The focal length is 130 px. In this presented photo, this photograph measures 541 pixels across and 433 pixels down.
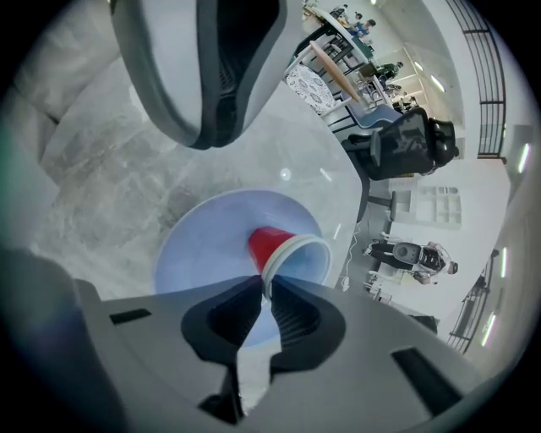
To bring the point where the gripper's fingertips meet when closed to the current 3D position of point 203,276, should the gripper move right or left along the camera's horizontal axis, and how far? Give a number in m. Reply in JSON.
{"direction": "left", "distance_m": 0.081}

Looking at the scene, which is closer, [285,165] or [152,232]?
[152,232]

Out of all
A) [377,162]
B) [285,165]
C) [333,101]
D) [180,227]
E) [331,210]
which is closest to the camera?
[180,227]

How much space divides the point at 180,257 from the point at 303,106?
0.335 metres

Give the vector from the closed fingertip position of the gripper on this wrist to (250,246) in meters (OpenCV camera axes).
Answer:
(-0.016, -0.009, 0.050)

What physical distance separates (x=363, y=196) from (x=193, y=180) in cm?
114.2

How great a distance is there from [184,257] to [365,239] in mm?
2591

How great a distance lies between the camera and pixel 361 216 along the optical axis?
2.876ft

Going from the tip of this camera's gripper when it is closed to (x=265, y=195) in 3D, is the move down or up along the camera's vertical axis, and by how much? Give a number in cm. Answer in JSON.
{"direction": "up", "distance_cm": 7.2}

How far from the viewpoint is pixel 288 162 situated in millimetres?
204

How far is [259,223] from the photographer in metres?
0.178

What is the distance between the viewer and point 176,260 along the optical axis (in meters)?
0.125

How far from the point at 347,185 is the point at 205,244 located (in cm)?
33.0

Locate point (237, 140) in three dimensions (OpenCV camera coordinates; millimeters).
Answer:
(-44, -99, 163)

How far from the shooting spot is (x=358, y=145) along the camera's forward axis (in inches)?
22.34

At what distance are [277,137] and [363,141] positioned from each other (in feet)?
2.897

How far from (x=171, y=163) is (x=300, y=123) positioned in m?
0.226

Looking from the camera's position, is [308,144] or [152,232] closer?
[152,232]

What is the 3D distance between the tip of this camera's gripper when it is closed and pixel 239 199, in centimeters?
8.3

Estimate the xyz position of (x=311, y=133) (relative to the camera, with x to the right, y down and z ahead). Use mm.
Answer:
(85, -157, 225)

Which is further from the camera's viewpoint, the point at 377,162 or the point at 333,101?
the point at 333,101

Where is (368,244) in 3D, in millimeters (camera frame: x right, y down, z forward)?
(1903, 637, 2023)

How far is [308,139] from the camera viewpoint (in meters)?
0.222

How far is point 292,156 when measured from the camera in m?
0.208

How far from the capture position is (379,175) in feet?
2.767

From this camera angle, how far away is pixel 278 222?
18.9 cm

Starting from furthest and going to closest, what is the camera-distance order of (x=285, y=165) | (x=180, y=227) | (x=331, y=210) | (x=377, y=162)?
1. (x=377, y=162)
2. (x=331, y=210)
3. (x=285, y=165)
4. (x=180, y=227)
